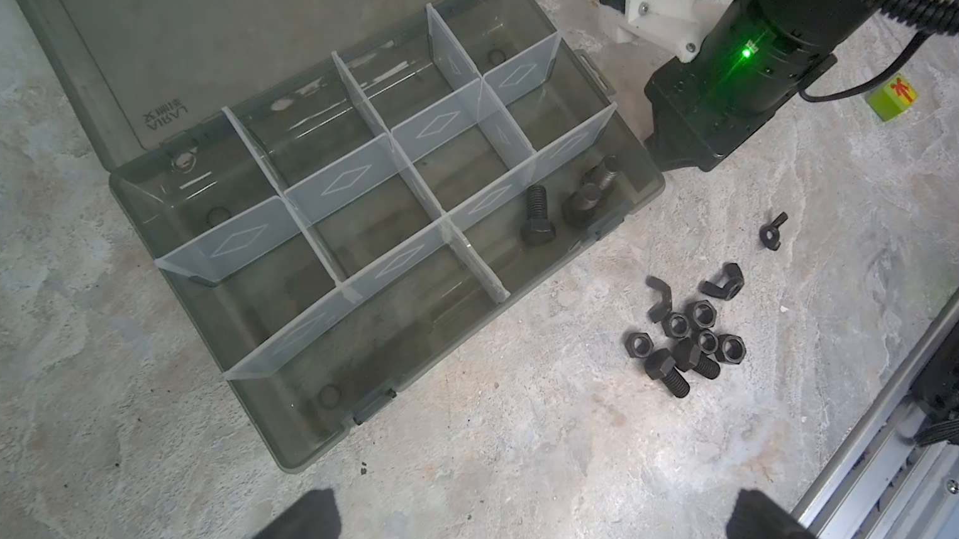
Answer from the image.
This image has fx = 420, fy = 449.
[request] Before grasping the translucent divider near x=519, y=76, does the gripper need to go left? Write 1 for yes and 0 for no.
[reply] 1
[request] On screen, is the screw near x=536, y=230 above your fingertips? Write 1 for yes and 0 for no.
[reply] 1
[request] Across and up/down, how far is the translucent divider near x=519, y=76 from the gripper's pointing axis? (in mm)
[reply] 14 mm left; 63 mm up
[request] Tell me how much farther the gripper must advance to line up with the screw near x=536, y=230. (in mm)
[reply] 224 mm
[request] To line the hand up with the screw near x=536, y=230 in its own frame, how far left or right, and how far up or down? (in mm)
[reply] 1 mm left; 32 mm down
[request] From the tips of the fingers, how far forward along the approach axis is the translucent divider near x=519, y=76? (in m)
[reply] 0.284 m
